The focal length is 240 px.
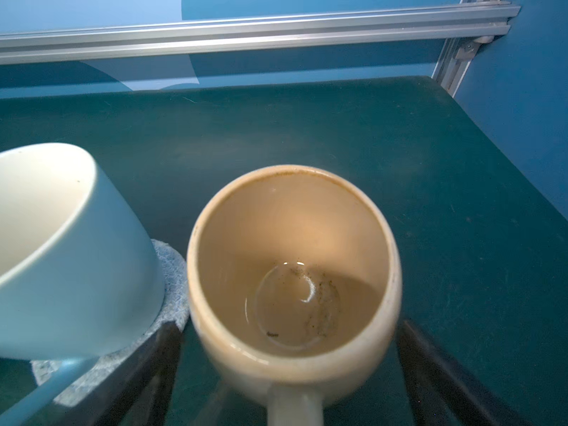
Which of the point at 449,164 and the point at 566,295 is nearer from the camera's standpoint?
the point at 566,295

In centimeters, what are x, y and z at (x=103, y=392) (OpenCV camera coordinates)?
(-4.6, 4.3, 6.4)

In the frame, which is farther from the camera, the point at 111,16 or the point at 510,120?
the point at 111,16

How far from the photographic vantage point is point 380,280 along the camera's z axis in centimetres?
10.7

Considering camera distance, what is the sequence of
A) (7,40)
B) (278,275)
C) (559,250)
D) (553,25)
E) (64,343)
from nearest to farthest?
(64,343), (278,275), (559,250), (553,25), (7,40)

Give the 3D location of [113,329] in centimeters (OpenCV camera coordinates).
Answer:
(-9.5, 6.1, 13.8)

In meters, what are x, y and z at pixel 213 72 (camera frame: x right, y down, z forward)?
(-0.115, -0.215, 0.377)

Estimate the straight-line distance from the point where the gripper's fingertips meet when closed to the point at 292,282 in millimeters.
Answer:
77

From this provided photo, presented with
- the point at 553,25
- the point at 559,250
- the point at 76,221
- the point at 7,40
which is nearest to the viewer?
the point at 76,221

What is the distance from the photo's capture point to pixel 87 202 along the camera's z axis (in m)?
0.096

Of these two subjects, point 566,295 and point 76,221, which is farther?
point 566,295

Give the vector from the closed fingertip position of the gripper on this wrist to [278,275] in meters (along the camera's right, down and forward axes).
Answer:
(-0.002, -0.003, 0.077)

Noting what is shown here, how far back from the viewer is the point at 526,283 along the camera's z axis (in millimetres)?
184

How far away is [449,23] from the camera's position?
285 millimetres

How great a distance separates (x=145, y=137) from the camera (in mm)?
309

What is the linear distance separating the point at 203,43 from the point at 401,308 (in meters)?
0.356

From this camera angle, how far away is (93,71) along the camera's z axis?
374 mm

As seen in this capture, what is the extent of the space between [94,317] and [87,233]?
4.8cm

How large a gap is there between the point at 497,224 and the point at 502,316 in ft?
0.269

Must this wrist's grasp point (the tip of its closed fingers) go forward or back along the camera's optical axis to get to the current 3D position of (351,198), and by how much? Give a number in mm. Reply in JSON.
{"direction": "forward", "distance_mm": 23}

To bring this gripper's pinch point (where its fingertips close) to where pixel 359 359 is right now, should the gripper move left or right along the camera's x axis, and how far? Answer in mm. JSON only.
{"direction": "right", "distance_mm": 27}

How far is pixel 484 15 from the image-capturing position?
276 mm

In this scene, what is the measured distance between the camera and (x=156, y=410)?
0.275 feet

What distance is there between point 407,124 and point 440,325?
23.6cm

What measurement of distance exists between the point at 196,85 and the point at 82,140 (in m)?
0.181

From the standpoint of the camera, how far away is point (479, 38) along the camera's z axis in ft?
0.964

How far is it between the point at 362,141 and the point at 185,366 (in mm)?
272
